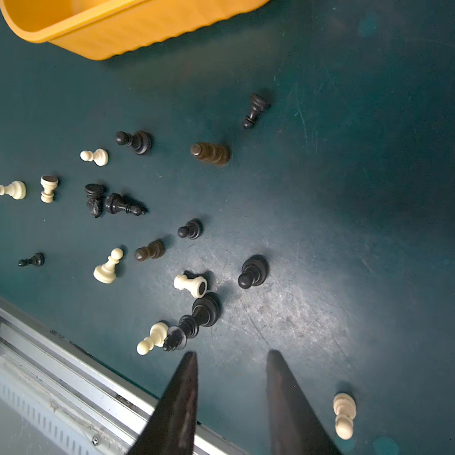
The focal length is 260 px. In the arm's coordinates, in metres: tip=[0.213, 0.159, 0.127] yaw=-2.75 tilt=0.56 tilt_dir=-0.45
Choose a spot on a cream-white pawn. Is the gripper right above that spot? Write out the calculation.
Cream-white pawn: at (342, 413)
Where the gripper would land: (282, 281)
Offset right in the image: about 0.047 m
Offset up in the image: about -0.083 m
Image right, in the arm's axes = (cos(yaw), sin(yaw)) = (cos(-2.75), sin(-2.75)) = (-0.924, -0.382)
Image up, in the arm's axes = (-sin(yaw), cos(yaw)) = (0.382, -0.924)
Move = offset right * image right + offset up * image up = 0.047 * (-0.924, -0.382) + (-0.083) * (0.382, -0.924) = (-0.075, 0.059) m
Target = tip + move = (0.213, 0.159) + (-0.075, 0.059) = (0.138, 0.218) m
Length of the move = sqrt((-0.075)^2 + 0.059^2) = 0.095 m
Lined up (within 0.02 m)? 0.095 >= 0.02, so no
